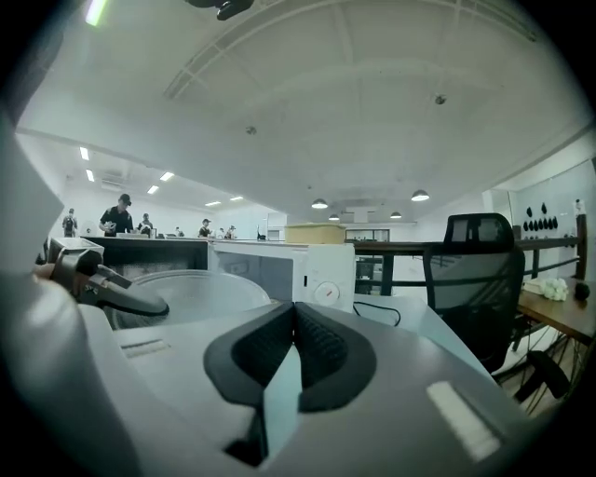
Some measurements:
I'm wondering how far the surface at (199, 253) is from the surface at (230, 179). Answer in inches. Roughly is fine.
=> Close to 131 in.
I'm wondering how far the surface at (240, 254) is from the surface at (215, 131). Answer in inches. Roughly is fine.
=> Close to 111 in.
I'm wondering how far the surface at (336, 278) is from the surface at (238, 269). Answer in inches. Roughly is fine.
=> Close to 18 in.
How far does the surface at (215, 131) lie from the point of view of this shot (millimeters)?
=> 2101 mm.
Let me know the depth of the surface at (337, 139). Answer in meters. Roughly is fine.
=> It's roughly 2.90 m from the lens.
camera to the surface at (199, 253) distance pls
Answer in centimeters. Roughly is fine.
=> Looks like 39 cm.
